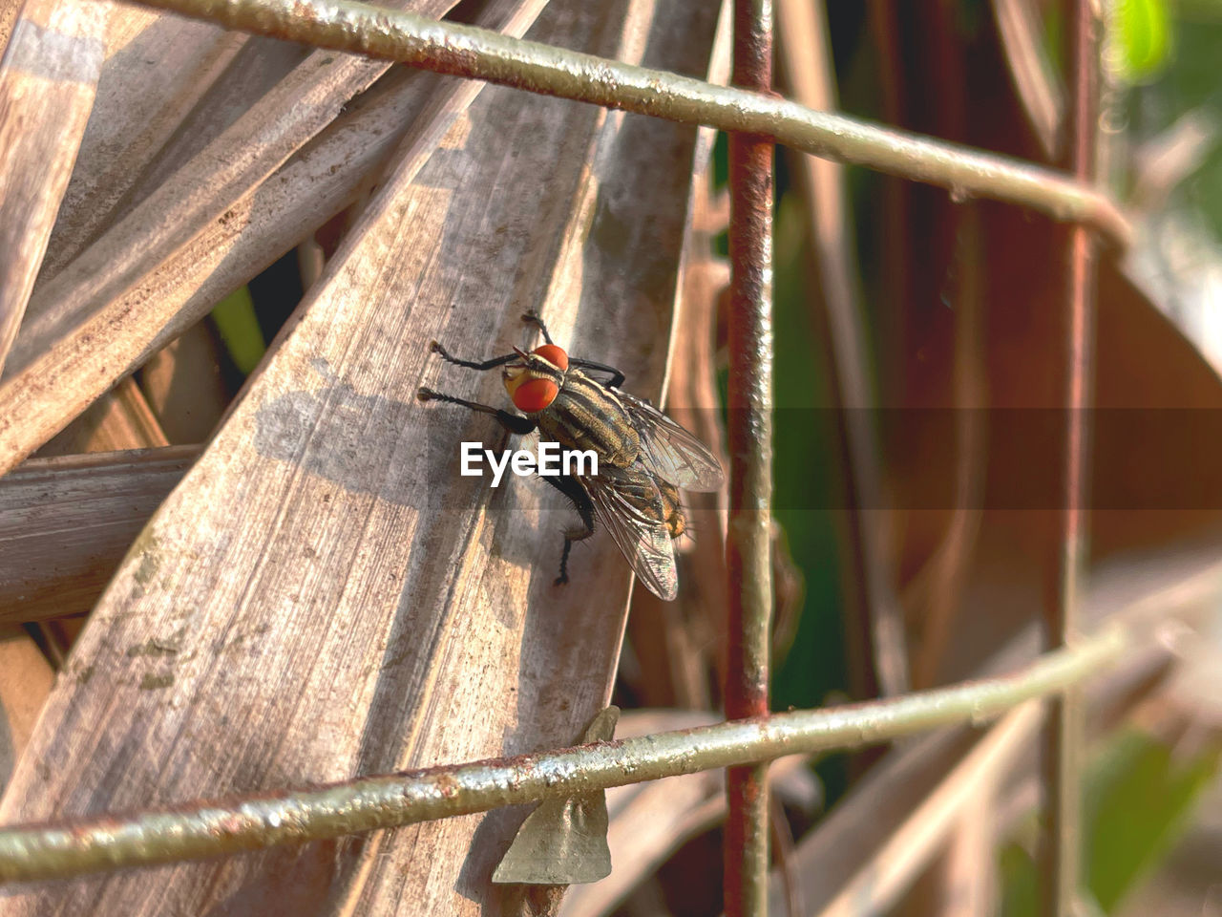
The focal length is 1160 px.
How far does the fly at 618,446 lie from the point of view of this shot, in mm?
62 millimeters
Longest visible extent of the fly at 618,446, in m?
0.016 meters
